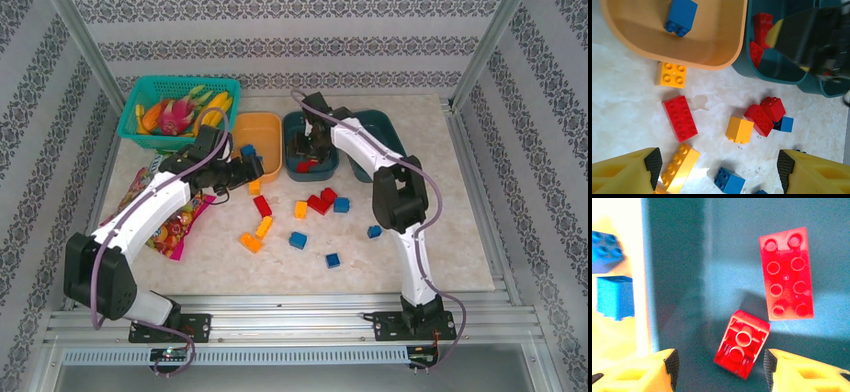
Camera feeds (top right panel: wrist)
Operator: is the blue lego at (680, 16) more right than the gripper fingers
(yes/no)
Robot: No
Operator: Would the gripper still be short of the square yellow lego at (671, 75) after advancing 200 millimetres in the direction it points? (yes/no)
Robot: No
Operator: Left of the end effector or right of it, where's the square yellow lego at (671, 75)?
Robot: That's left.
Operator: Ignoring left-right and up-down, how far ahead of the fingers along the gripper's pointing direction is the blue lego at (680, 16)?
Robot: That'd be 0.163 metres.
